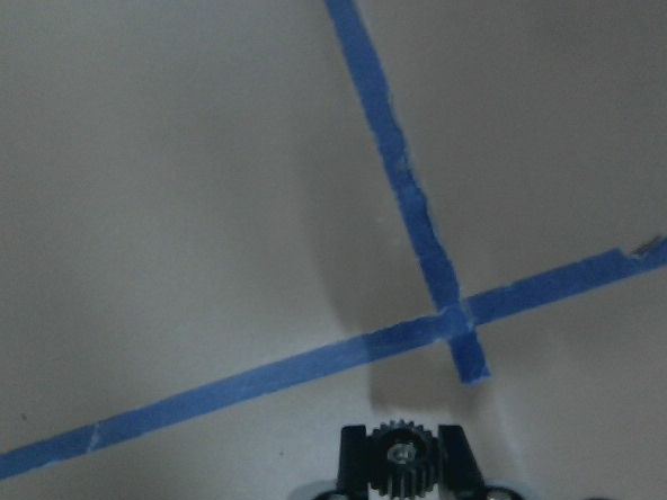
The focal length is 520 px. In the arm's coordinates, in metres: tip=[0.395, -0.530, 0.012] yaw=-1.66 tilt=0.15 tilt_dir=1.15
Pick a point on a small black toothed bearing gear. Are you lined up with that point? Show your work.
Small black toothed bearing gear: pixel (403, 449)
Going straight down, the gripper lands at: (401, 458)
Offset right in the picture ≈ 0.001 m
Offset up in the picture ≈ 0.006 m
Picture right, in the arm's axes = (cos(yaw), sin(yaw)) = (cos(-1.66), sin(-1.66)) = (-0.089, -0.996)
Picture up, in the arm's axes = (-sin(yaw), cos(yaw)) = (0.996, -0.089)
Move = offset right × picture right + offset up × picture up = 0.001 × (-0.089, -0.996) + 0.006 × (0.996, -0.089) = (0.006, -0.002) m
New position = tip + move = (0.395, -0.530) + (0.006, -0.002) = (0.401, -0.532) m
Length of the move = √(0.006² + (-0.002)²) = 0.006 m
Lined up (within 0.02 m)? 0.006 < 0.02, so yes
